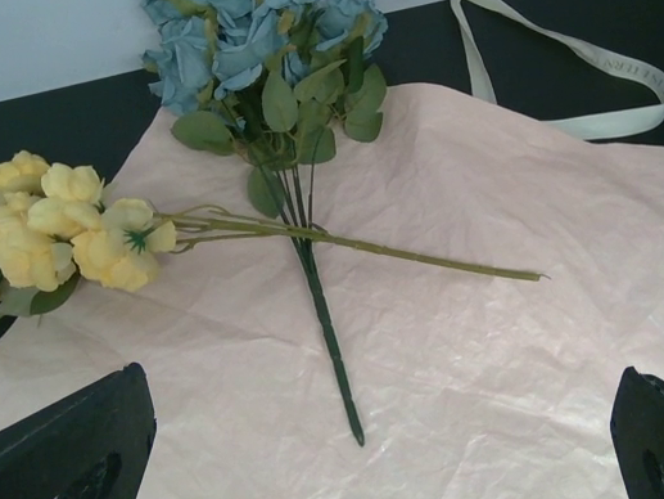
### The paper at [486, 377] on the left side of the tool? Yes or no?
no

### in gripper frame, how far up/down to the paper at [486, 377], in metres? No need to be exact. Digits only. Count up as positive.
-0.18

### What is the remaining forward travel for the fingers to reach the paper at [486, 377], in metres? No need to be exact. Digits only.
0.21

